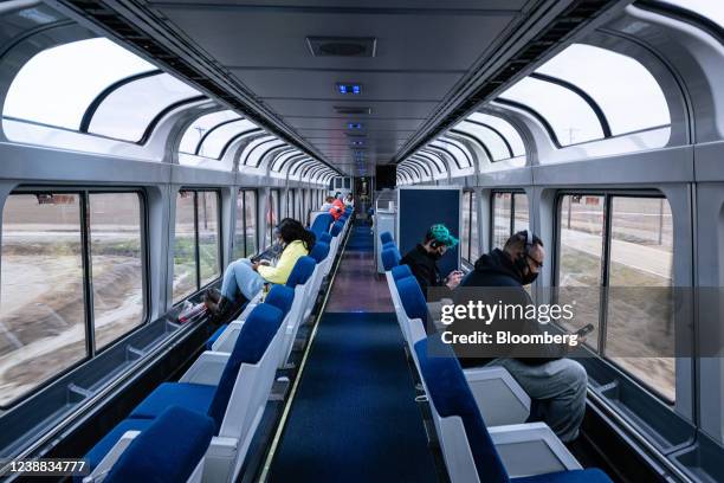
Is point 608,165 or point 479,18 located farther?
point 608,165

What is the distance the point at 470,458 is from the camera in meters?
1.78

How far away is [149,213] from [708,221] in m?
4.95

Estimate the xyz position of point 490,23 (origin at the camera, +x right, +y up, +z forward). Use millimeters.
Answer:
(616, 1047, 2346)

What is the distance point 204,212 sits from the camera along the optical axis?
741cm

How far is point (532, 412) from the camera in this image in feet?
11.2

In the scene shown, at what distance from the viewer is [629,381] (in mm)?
3748

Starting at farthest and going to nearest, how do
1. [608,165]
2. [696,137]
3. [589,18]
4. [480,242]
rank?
[480,242], [608,165], [696,137], [589,18]

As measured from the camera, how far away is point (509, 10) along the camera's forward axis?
2164 millimetres

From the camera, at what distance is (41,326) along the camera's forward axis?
3580 millimetres

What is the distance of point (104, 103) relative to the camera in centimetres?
409

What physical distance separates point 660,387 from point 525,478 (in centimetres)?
181

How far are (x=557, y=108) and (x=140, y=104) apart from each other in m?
4.07

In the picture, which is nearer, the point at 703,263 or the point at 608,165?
the point at 703,263

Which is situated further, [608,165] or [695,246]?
[608,165]

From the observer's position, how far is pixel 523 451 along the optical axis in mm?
2447

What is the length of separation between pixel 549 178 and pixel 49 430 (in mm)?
4594

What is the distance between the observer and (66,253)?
154 inches

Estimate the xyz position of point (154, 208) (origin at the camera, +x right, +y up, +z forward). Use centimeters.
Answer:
(-224, 35, 528)

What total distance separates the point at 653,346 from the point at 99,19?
419cm

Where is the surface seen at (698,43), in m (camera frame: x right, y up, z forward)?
(1.76, 1.04, 2.56)

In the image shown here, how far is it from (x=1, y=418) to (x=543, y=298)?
198 inches

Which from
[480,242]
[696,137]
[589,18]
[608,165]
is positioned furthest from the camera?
[480,242]
